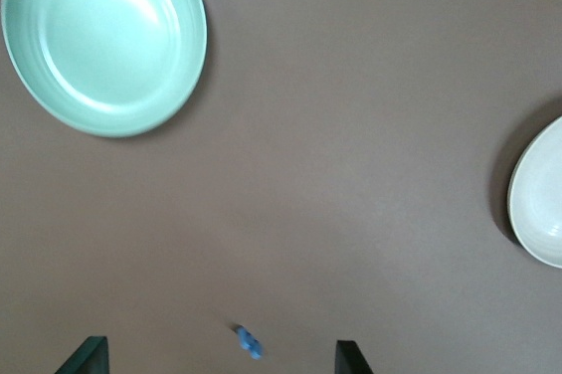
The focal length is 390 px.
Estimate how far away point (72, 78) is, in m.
0.404
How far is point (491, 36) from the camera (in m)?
0.407
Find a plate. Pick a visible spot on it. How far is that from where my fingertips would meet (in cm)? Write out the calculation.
Where the fingertips would meet: at (222, 358), depth ≈ 16.4 cm
Plate: at (105, 44), depth ≈ 39.6 cm
Forward = object depth - fingertip depth = 39.6 - 16.4 = 23.2 cm
Right of the fingertips ≈ -13.5 cm
Down from the fingertips ≈ -23.7 cm
Straight-line distance = √(forward² + right² + down²) = √(23.2² + (-13.5)² + (-23.7)²) = 35.8 cm
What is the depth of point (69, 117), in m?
0.400
